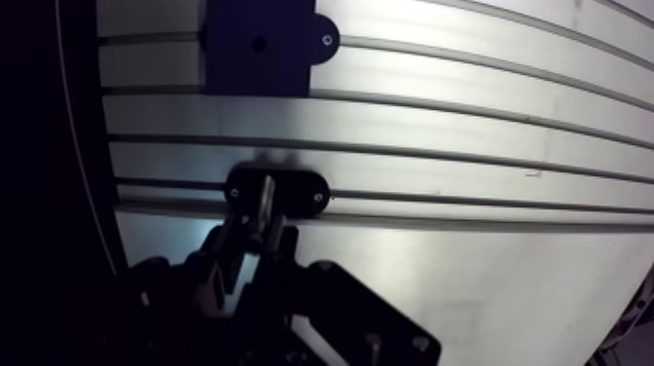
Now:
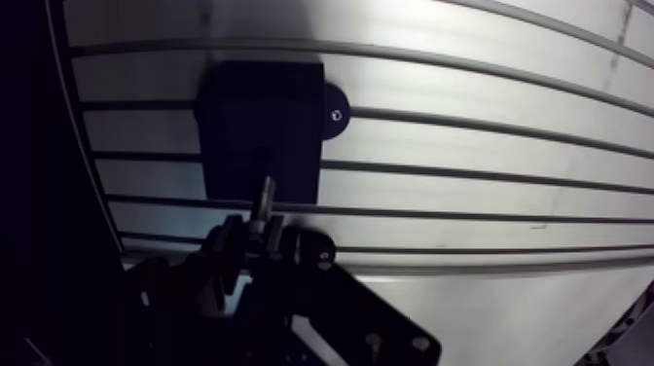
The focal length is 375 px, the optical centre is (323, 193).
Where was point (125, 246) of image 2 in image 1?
[120, 196]
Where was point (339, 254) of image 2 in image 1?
[333, 199]
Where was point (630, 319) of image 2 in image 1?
[641, 302]
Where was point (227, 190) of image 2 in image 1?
[227, 84]
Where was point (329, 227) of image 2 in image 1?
[322, 166]
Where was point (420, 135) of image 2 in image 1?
[407, 65]
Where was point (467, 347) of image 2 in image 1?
[473, 328]
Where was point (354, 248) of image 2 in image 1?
[349, 192]
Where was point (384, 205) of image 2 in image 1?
[377, 141]
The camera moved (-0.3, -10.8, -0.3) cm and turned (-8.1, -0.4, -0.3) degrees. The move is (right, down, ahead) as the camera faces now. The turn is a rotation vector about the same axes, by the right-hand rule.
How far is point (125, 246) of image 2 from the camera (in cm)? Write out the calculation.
Same point in image 1: (120, 196)
Lens distortion: too large to triangulate
Estimated depth ~ 37.0 cm
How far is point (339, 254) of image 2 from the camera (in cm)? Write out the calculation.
Same point in image 1: (333, 199)
Lens distortion: small
Corrected for the turn = (333, 199) rotated by (8.1, 0.4, 0.3) degrees = (336, 146)
Disparity in y = 146 - 254 = -108 px
Pixels from centre = 146 - 193 = -47 px
Depth = (focal length * move down - pixels from centre * move ahead) / disparity = (375 * (-10.8) - (-47) * (-0.3)) / (-108) = (-4050 - 14.1) / (-108) = -4064.1 / (-108) = 37.6 cm
